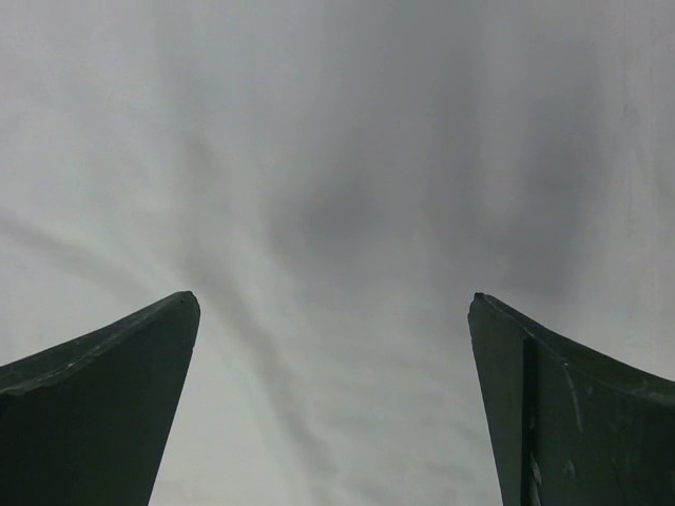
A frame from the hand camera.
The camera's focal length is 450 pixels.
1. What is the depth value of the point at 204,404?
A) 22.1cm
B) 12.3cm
A
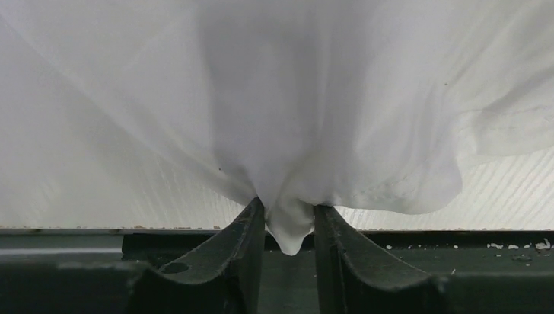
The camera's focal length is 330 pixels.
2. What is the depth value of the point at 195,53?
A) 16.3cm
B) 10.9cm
B
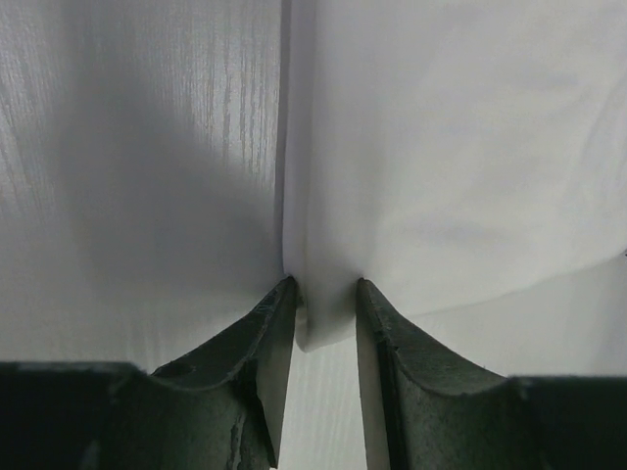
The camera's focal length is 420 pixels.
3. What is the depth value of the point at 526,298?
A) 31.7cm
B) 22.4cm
B
